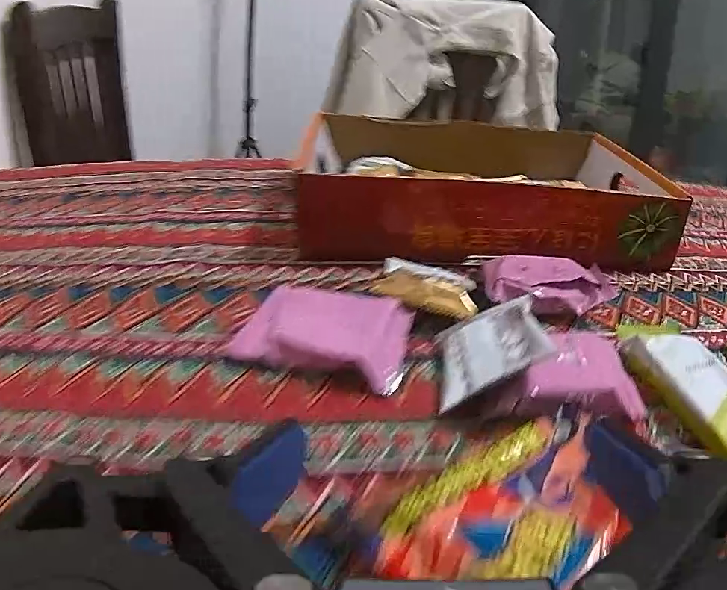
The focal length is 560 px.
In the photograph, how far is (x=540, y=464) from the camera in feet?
0.702

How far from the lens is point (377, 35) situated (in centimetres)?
117.5

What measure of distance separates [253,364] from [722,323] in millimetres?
336

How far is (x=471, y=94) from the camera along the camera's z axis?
125.4 centimetres

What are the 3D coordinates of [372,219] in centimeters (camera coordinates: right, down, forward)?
(0.6, -5.5, 41.1)

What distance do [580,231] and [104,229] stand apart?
1.353 feet

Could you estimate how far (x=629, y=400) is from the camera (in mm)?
260

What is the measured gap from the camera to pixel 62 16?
0.756 meters

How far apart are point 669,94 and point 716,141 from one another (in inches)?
13.72

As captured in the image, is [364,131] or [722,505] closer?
[722,505]

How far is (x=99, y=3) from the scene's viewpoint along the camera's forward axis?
0.919m

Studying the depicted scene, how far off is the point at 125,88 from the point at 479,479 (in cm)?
111.6

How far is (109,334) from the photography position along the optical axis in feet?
1.077

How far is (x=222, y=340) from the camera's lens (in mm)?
330

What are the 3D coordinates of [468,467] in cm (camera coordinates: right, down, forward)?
(4.1, 7.0, 21.5)

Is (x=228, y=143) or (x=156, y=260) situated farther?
(x=228, y=143)

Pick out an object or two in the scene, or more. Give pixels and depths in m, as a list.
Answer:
- red-and-yellow snack bag (498, 517): 0.190 m
- table (81, 269): 0.400 m
